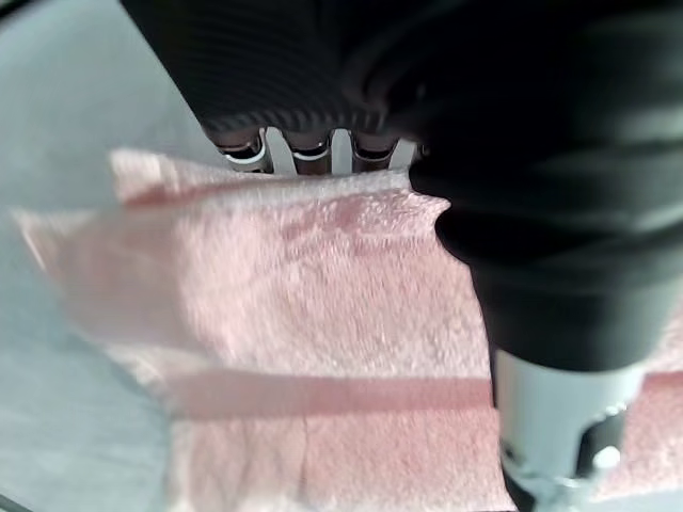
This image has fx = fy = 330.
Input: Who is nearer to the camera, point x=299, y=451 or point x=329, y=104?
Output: point x=329, y=104
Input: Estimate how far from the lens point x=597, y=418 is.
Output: 7.5 cm
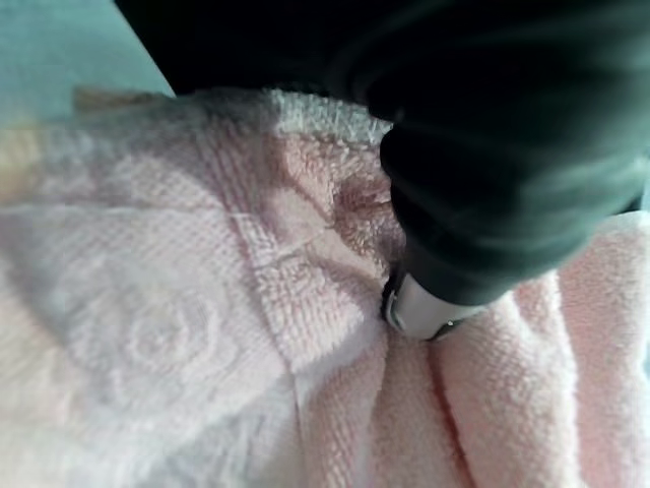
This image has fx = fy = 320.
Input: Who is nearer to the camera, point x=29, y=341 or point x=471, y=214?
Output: point x=471, y=214
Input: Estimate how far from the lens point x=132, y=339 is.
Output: 11.5 cm
